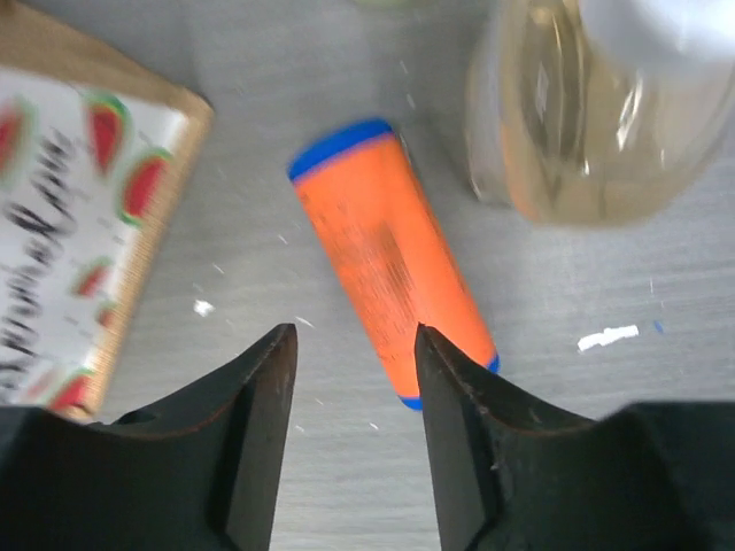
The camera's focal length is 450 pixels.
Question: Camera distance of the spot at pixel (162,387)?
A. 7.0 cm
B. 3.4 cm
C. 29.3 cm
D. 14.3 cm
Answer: C.

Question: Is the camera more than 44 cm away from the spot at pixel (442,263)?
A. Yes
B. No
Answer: B.

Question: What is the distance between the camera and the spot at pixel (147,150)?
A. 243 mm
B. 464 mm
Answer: A.

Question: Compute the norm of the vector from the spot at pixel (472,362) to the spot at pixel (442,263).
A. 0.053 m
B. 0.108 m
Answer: B.

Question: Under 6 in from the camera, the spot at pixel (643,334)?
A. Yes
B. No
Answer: B.

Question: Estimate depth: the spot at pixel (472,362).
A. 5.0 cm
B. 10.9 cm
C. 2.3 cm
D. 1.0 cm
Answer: B.

